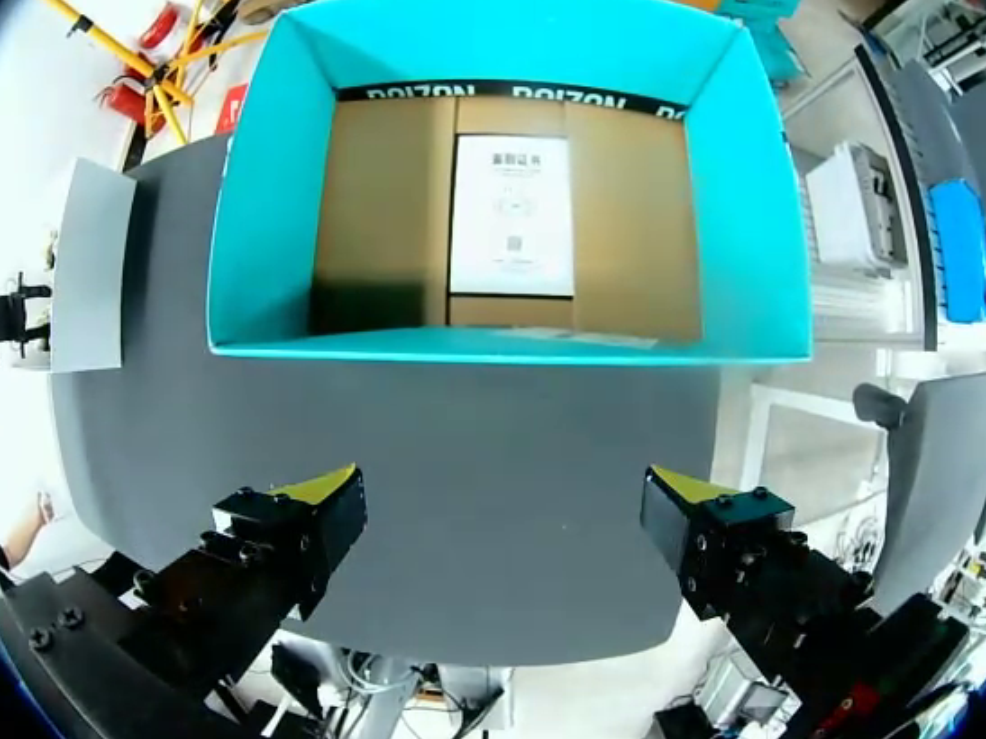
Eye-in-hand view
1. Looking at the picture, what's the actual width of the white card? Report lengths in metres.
0.111
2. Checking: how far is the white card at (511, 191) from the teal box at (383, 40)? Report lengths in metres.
0.196
